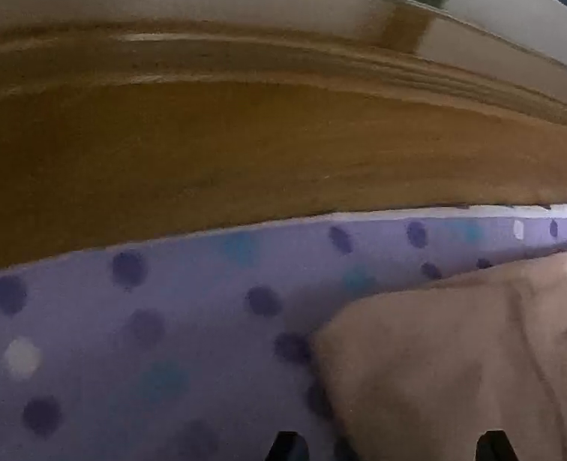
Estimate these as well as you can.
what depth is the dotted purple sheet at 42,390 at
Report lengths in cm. From where the picture was taken, the dotted purple sheet at 42,390 is about 12.1 centimetres away.
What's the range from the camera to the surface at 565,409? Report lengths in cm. The distance from the camera to the surface at 565,409 is 16.3 centimetres.
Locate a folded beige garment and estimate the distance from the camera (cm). 514,375, 16.3 centimetres
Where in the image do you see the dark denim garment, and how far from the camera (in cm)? This photo doesn't show any dark denim garment.
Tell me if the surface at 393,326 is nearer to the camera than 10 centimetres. no
